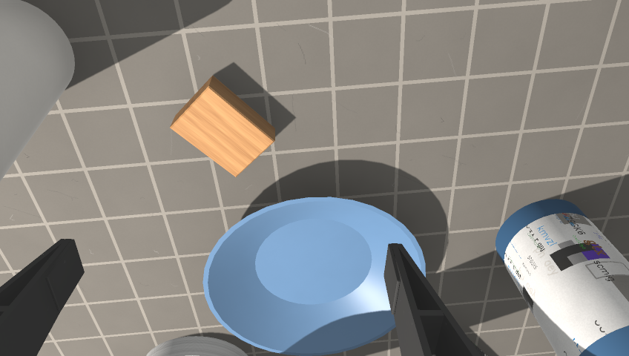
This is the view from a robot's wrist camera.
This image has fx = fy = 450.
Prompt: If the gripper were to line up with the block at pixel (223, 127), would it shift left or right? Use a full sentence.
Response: To reach the block at pixel (223, 127), the hand has to go left.

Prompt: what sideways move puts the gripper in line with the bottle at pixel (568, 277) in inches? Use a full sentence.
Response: Taken left-right from the claw, the bottle at pixel (568, 277) is located 6.5 inches right.

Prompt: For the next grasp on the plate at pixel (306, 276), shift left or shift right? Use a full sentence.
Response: Horizontally, the plate at pixel (306, 276) is offset from the gripper to the right.

